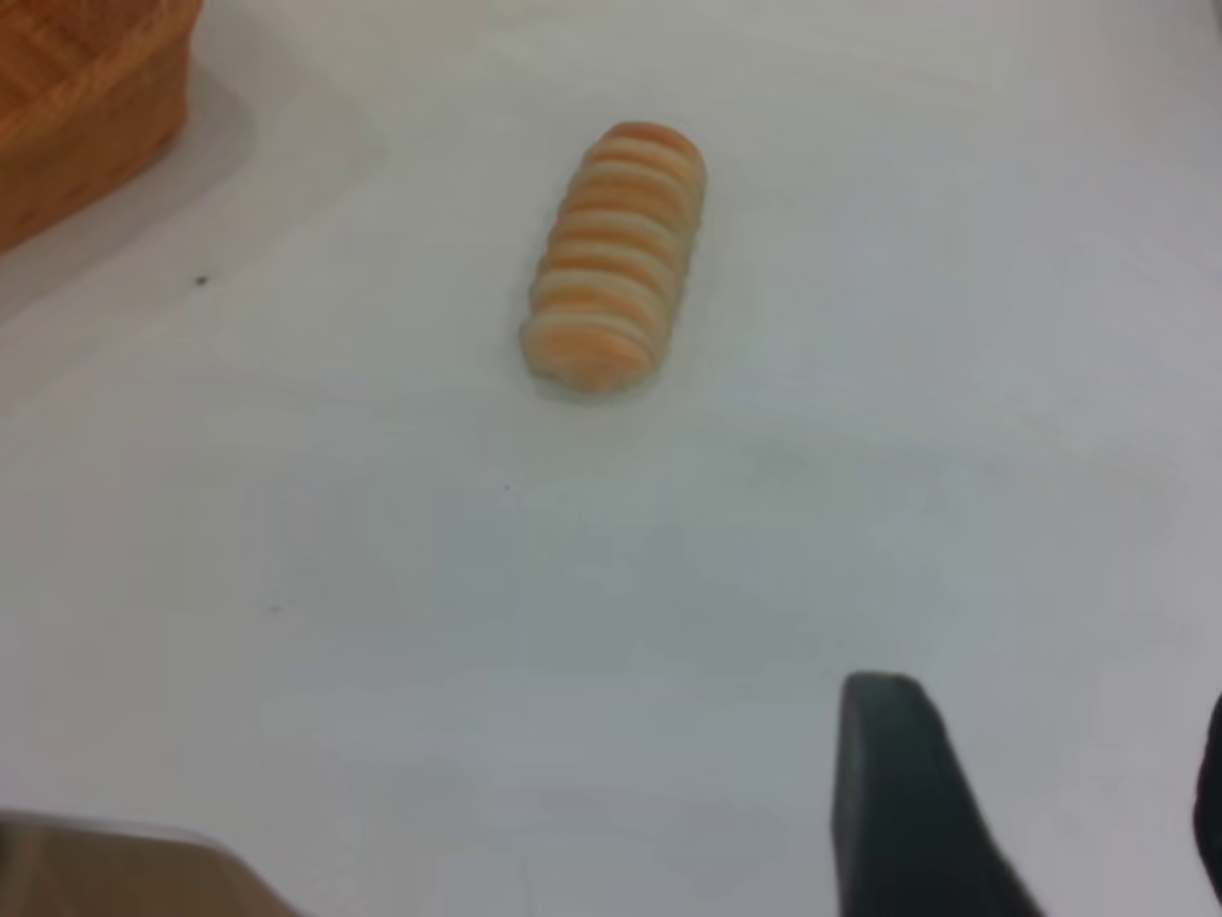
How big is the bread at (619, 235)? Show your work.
True span ≈ 12.7 cm
Edge pixels: (580, 391), (648, 124)
Span in pixels = √((648 - 580)² + (391 - 124)²) = 276 px
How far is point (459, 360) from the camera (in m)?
0.504
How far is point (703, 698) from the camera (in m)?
0.433
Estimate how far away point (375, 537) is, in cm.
46.2
